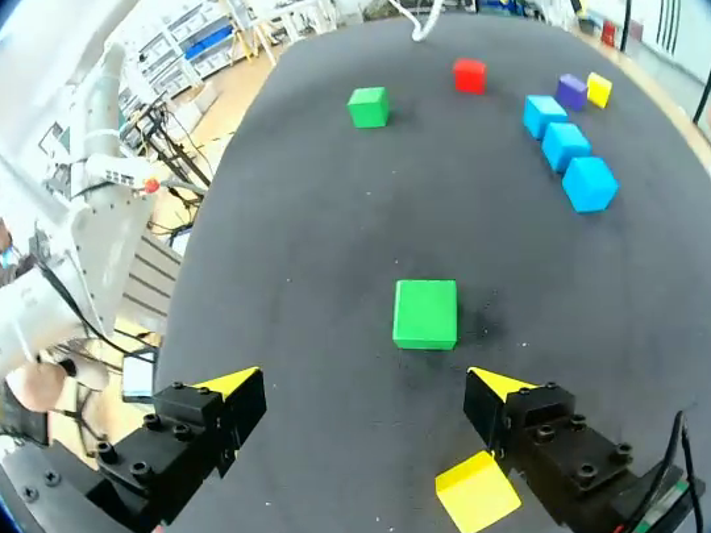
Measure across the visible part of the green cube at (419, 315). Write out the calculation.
Real size ≈ 2.9 cm
Endpoints: (394, 315), (456, 315)
Size in the image = 456 - 394 = 62 px
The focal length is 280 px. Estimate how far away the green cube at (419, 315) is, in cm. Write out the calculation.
Distance = focal length × real size / size in the image = 280 × 2.9 / 62 = 13.1 cm
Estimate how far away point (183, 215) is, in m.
1.492
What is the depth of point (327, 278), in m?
0.180
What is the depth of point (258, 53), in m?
2.815
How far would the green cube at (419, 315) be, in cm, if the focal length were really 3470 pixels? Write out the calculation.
Distance = focal length × real size / size in the image = 3470 × 2.9 / 62 = 162.3 cm
